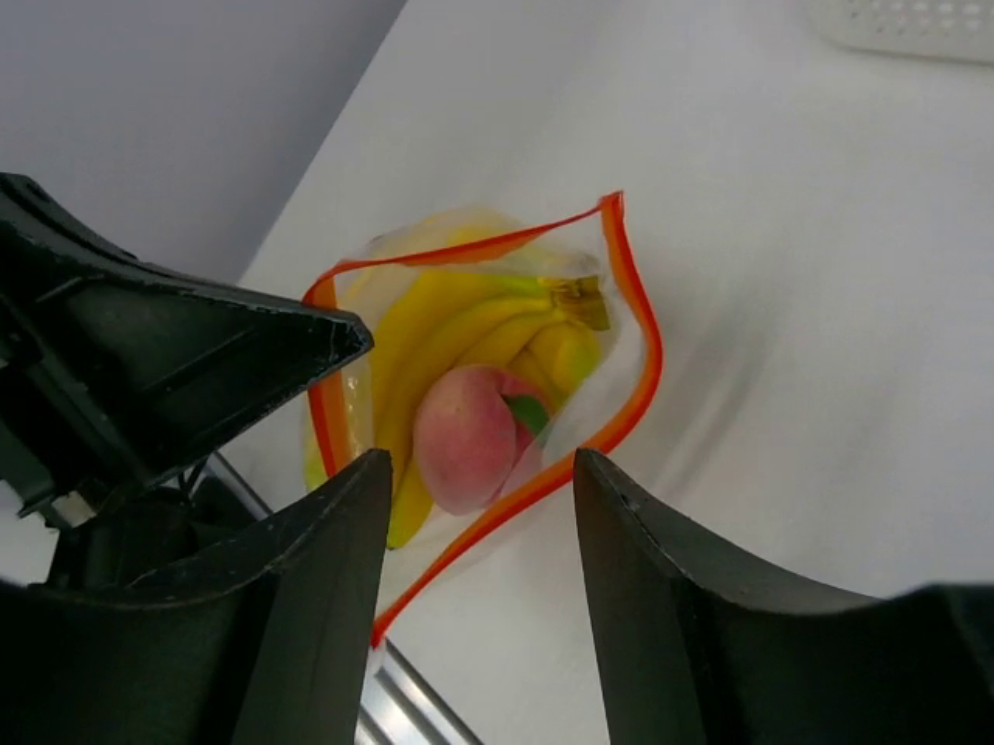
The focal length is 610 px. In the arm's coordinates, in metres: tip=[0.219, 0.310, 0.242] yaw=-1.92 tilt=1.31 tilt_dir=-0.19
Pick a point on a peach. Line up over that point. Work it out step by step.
Peach: at (471, 441)
Where the gripper would land: (699, 554)
Offset right in the image ≈ -0.072 m
Offset up in the image ≈ 0.044 m
Image right, in the arm's axes = (cos(yaw), sin(yaw)) = (cos(-1.92), sin(-1.92)) = (-0.342, -0.940)
Image up, in the arm's axes = (-sin(yaw), cos(yaw)) = (0.940, -0.342)
Move = offset right * image right + offset up * image up = -0.072 * (-0.342, -0.940) + 0.044 * (0.940, -0.342) = (0.066, 0.053) m
Target = tip + move = (0.219, 0.310) + (0.066, 0.053) = (0.285, 0.363) m
Distance to move = sqrt(0.066^2 + 0.053^2) = 0.085 m
Lined up to begin with (within 0.02 m)? 0.085 >= 0.02, so no
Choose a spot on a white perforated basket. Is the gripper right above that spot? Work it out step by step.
White perforated basket: at (954, 30)
Where the gripper would land: (699, 554)
Offset right in the image ≈ 0.170 m
Offset up in the image ≈ 0.248 m
Image right, in the arm's axes = (cos(yaw), sin(yaw)) = (cos(-1.92), sin(-1.92)) = (-0.342, -0.940)
Image up, in the arm's axes = (-sin(yaw), cos(yaw)) = (0.940, -0.342)
Move = offset right * image right + offset up * image up = 0.170 * (-0.342, -0.940) + 0.248 * (0.940, -0.342) = (0.175, -0.245) m
Target = tip + move = (0.219, 0.310) + (0.175, -0.245) = (0.394, 0.065) m
Distance to move = sqrt(0.175^2 + (-0.245)^2) = 0.301 m
Lined up (within 0.02 m)? 0.301 >= 0.02, so no
